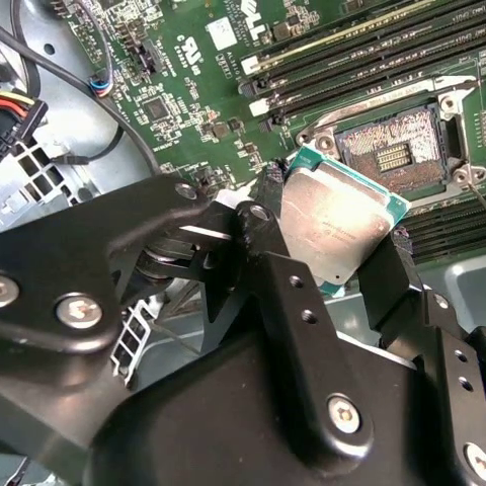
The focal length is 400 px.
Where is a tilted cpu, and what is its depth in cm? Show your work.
Position in the image: (333, 214)
Opposite edges: (284, 174), (371, 251)
Apparent size = sqrt((371 - 284)**2 + (251 - 174)**2) = 116 px
Actual size ~ 4.4 cm
Distance from the camera = focal length * actual size / apparent size = 400 * 4.4 / 116 = 15.2 cm
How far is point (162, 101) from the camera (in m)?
0.226
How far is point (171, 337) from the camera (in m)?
0.307
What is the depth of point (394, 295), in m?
0.131
